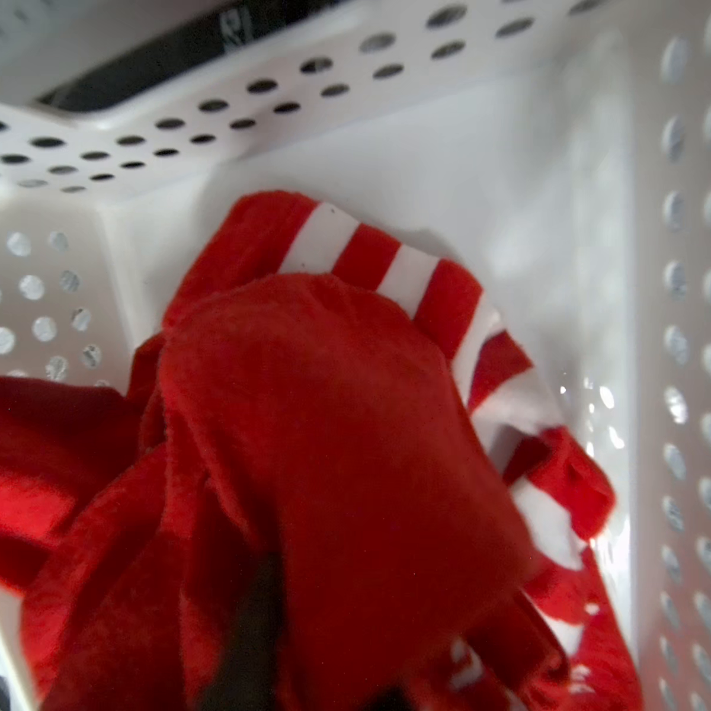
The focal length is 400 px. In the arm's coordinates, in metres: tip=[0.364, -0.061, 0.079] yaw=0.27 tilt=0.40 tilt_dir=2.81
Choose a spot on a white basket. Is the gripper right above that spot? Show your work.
White basket: at (544, 154)
Going straight down, the gripper lands at: (366, 446)
Gap right in the image ≈ 0.049 m
Gap up in the image ≈ 0.094 m
Image right, in the arm's axes = (cos(yaw), sin(yaw)) = (cos(0.27), sin(0.27)) = (0.964, 0.267)
Image up, in the arm's axes = (-sin(yaw), cos(yaw)) = (-0.267, 0.964)
Move = gap right * image right + gap up * image up = 0.049 * (0.964, 0.267) + 0.094 * (-0.267, 0.964) = (0.022, 0.104) m
New position = tip + move = (0.364, -0.061) + (0.022, 0.104) = (0.386, 0.043) m
Distance to move = sqrt(0.022^2 + 0.104^2) = 0.106 m
Lined up (within 0.02 m)? 0.106 >= 0.02, so no
